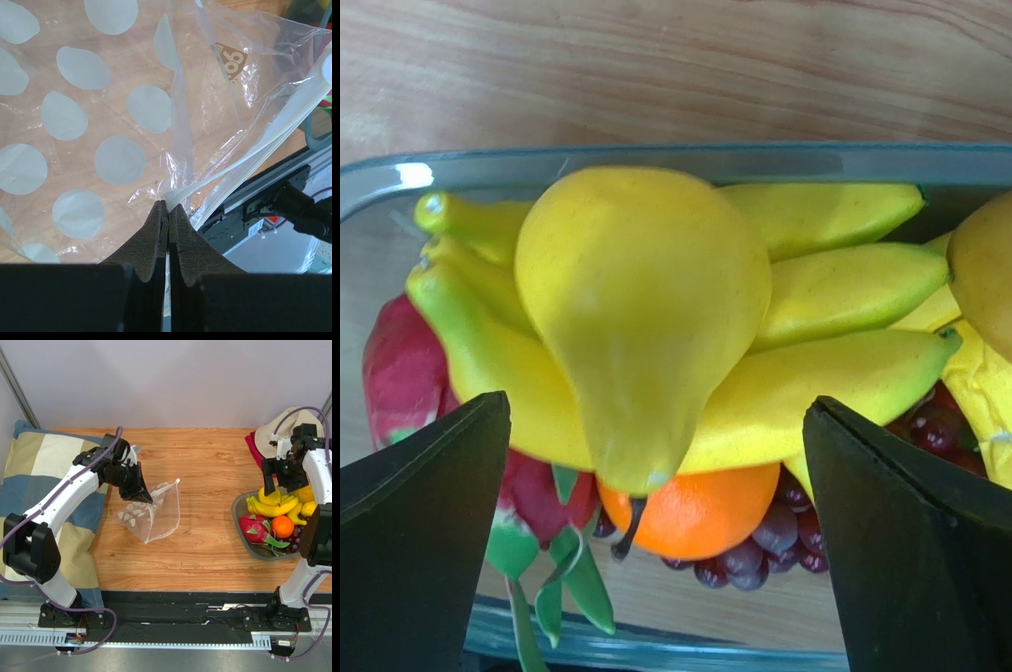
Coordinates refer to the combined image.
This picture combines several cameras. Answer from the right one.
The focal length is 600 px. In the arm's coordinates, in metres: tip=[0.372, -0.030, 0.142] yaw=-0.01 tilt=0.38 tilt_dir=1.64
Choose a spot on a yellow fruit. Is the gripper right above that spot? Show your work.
Yellow fruit: at (640, 309)
Spot straight below the gripper: (652, 400)
Error right in the picture: about -0.003 m
Error up in the picture: about 0.022 m
Picture right, in the arm's axes = (cos(yaw), sin(yaw)) = (cos(-0.01), sin(-0.01)) = (1.000, -0.010)
Picture up, in the arm's axes = (-sin(yaw), cos(yaw)) = (0.010, 1.000)
Move = error right * picture right + error up * picture up = -0.003 * (1.000, -0.010) + 0.022 * (0.010, 1.000) = (-0.003, 0.022) m
Goal = tip + move = (0.372, -0.030) + (-0.003, 0.022) = (0.369, -0.008) m
Distance to move = sqrt((-0.003)^2 + 0.022^2) = 0.022 m
Lined up (within 0.02 m)? 0.022 >= 0.02, so no
